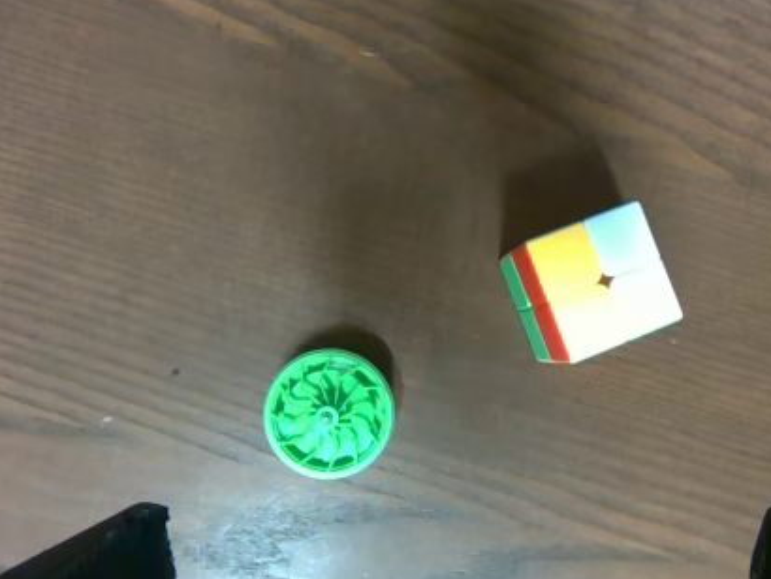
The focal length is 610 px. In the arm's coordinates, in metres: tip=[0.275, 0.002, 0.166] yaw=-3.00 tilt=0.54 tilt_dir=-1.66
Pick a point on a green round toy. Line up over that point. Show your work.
Green round toy: pixel (330, 403)
Spot straight below the gripper: (394, 426)
Offset right in the picture ≈ -0.027 m
Offset up in the picture ≈ 0.011 m
Picture right, in the arm's axes = (cos(yaw), sin(yaw)) = (cos(-3.00), sin(-3.00)) = (-0.990, -0.141)
Picture up, in the arm's axes = (-sin(yaw), cos(yaw)) = (0.141, -0.990)
Move = offset right * picture right + offset up * picture up = -0.027 * (-0.990, -0.141) + 0.011 * (0.141, -0.990) = (0.028, -0.007) m
Target = tip + move = (0.275, 0.002) + (0.028, -0.007) = (0.303, -0.005) m
Distance to move = sqrt(0.028^2 + (-0.007)^2) = 0.029 m
Already lined up (within 0.02 m)? 0.029 >= 0.02, so no
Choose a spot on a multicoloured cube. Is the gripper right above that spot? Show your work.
Multicoloured cube: pixel (585, 275)
Spot straight below the gripper: (394, 426)
Offset right in the picture ≈ 0.068 m
Offset up in the picture ≈ 0.061 m
Picture right, in the arm's axes = (cos(yaw), sin(yaw)) = (cos(-3.00), sin(-3.00)) = (-0.990, -0.141)
Picture up, in the arm's axes = (-sin(yaw), cos(yaw)) = (0.141, -0.990)
Move = offset right * picture right + offset up * picture up = 0.068 * (-0.990, -0.141) + 0.061 * (0.141, -0.990) = (-0.059, -0.070) m
Target = tip + move = (0.275, 0.002) + (-0.059, -0.070) = (0.216, -0.068) m
Distance to move = sqrt((-0.059)^2 + (-0.070)^2) = 0.092 m
Lined up (within 0.02 m)? 0.092 >= 0.02, so no
